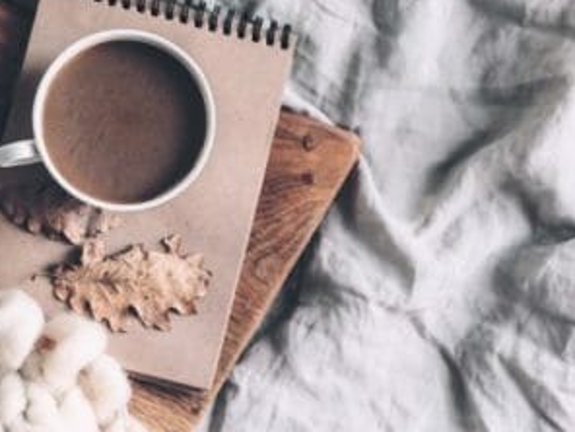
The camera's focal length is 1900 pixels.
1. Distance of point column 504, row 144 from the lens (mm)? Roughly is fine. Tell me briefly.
1099 mm, roughly.
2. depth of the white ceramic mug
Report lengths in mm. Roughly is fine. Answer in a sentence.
The white ceramic mug sits about 1018 mm away.
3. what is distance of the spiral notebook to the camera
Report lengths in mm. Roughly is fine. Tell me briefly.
1047 mm, roughly.
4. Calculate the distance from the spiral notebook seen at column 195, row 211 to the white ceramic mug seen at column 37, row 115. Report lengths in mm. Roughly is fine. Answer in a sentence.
They're about 106 mm apart.
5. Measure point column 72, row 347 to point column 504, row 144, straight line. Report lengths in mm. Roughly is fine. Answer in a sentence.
They're about 301 mm apart.
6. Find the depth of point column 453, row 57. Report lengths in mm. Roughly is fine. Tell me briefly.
Somewhere near 1116 mm.
